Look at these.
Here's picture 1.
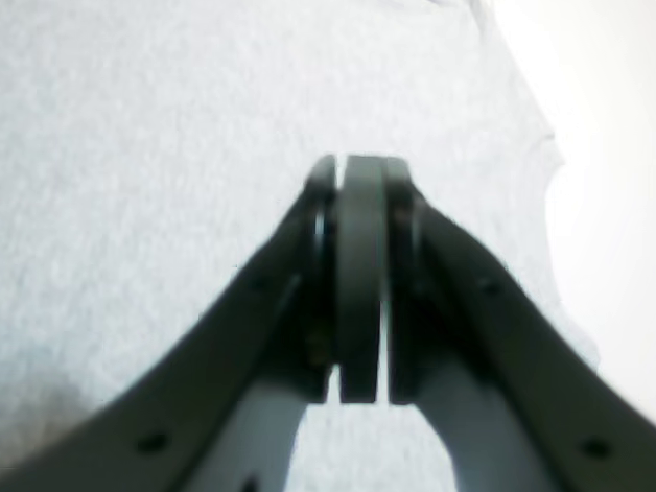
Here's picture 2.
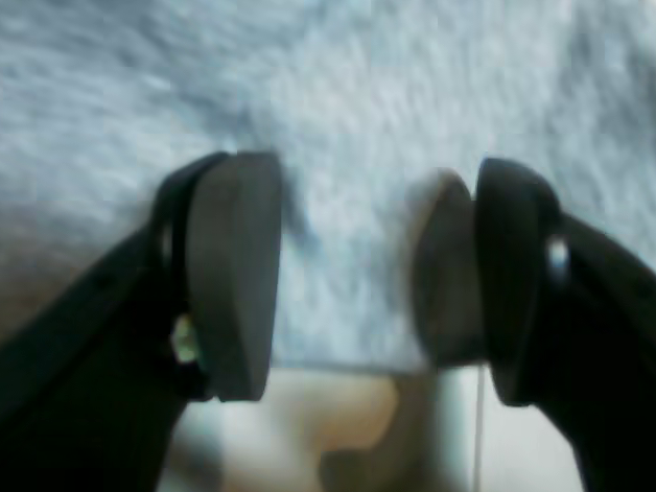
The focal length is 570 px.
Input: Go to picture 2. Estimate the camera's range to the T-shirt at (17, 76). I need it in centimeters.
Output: 10.7 centimetres
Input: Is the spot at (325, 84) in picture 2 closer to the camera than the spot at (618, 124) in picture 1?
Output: yes
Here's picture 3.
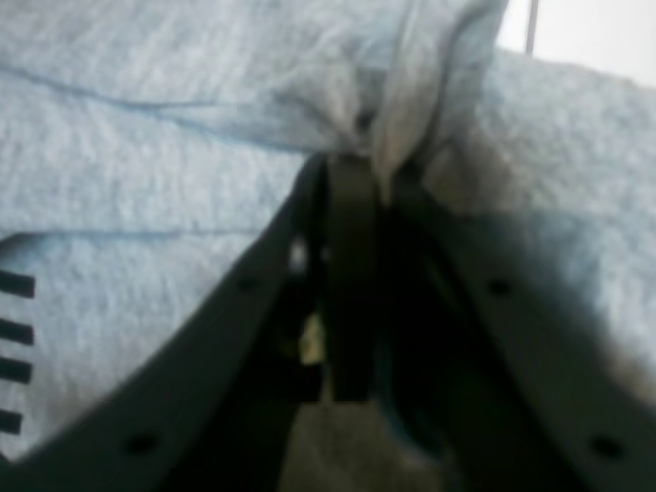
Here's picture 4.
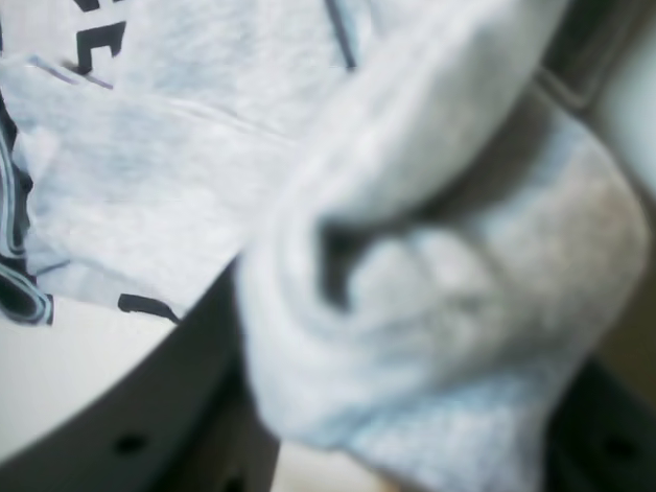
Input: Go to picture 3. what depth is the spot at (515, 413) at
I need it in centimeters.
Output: 6.5 centimetres
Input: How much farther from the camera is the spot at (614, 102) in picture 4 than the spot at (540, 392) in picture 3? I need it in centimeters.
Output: 2.7 centimetres
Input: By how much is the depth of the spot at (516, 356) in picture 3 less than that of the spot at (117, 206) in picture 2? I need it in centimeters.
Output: 4.5 centimetres
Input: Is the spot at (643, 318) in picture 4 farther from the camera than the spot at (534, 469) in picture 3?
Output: yes
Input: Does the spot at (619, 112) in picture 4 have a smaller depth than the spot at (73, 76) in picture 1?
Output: yes
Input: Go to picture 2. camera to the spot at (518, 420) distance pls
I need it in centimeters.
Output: 14.6 centimetres
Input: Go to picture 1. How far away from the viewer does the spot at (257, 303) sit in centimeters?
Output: 8.3 centimetres
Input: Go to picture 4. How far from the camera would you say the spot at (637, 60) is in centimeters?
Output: 8.8 centimetres
